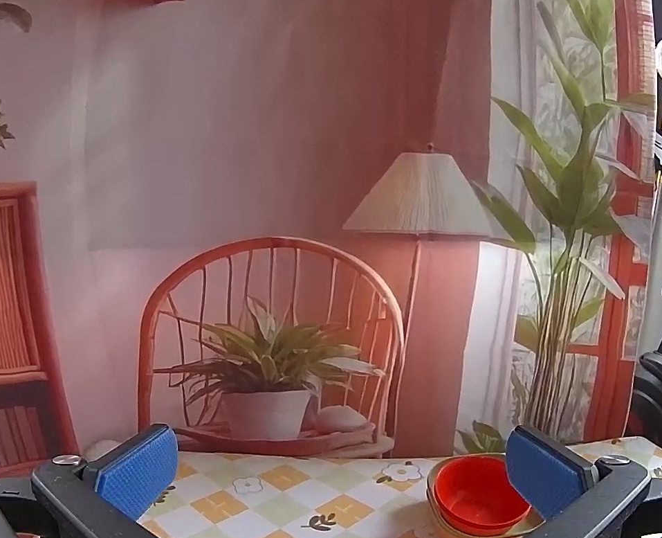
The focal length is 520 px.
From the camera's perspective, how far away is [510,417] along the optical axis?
89.4 centimetres

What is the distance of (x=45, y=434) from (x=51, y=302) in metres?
0.238

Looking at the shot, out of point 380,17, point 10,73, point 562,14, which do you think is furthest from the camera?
point 562,14

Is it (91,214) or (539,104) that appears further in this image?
(539,104)

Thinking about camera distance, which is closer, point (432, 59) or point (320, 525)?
point (320, 525)

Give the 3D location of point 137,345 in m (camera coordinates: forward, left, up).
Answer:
(0.726, 0.288, -0.111)

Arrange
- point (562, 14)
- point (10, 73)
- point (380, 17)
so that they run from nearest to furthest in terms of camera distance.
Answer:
point (10, 73) < point (380, 17) < point (562, 14)

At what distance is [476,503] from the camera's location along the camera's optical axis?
22.80 inches

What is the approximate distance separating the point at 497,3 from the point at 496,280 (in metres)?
0.458

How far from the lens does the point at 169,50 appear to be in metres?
0.631

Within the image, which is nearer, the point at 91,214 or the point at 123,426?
the point at 91,214

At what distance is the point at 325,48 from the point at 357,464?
1.969ft

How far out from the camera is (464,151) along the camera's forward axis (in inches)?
30.02

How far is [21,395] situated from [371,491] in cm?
55.6

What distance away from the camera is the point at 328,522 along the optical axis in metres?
0.592

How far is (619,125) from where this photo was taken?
820 millimetres

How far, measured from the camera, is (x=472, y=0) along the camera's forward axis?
0.715 meters

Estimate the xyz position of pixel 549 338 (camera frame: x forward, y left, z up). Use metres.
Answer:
(0.875, -0.396, -0.122)

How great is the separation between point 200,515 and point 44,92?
0.594 meters

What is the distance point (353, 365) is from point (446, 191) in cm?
31.0

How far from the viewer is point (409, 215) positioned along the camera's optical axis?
2.515 ft

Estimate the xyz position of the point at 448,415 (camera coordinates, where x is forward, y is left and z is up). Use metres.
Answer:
(0.876, -0.208, -0.258)

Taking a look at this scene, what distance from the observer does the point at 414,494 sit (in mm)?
654
